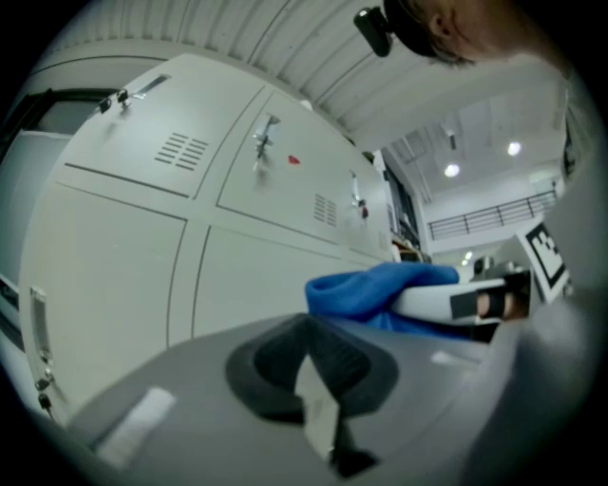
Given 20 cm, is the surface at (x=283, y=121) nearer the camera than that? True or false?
False.
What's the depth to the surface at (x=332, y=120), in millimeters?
It's 1193 mm away.
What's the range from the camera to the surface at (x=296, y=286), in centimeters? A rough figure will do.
Somewhere near 24 cm.
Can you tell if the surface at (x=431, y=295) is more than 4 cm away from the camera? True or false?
True.
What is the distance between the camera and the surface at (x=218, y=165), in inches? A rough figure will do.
Depth: 7 in.
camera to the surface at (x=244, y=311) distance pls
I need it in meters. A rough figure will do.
Approximately 0.18 m.
